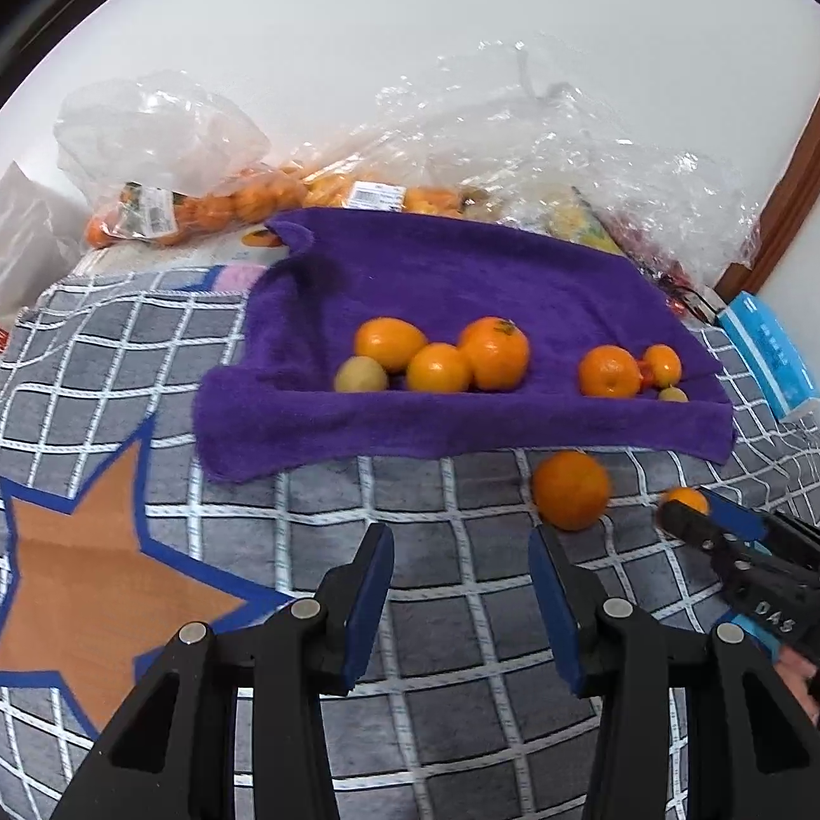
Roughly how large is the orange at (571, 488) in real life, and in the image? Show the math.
True size: about 4.0 cm
Edges: (543, 517), (598, 463)
Apparent size = sqrt((598 - 543)^2 + (517 - 463)^2) = 77 px
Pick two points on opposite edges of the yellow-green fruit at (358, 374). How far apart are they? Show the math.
True size: about 2.6 cm
Edges: (336, 374), (386, 374)
Apparent size = 386 - 336 = 50 px
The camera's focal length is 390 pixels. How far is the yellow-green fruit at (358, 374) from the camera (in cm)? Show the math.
Depth = focal length * true size / apparent size = 390 * 2.6 / 50 = 20.3 cm
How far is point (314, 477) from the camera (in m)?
0.176
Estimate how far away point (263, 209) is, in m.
0.298
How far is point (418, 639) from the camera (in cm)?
14.5
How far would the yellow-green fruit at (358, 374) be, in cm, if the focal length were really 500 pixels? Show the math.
Depth = focal length * true size / apparent size = 500 * 2.6 / 50 = 26.0 cm
